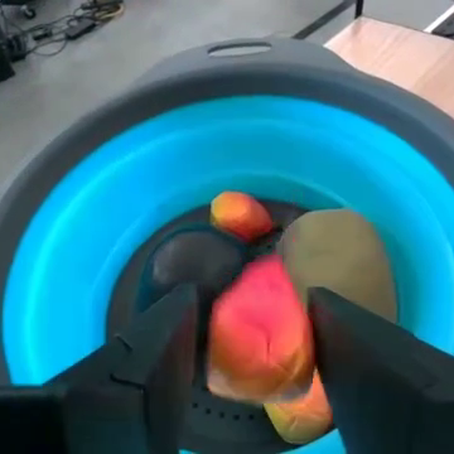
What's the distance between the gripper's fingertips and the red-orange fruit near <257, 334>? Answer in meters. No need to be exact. That's about 0.02m.
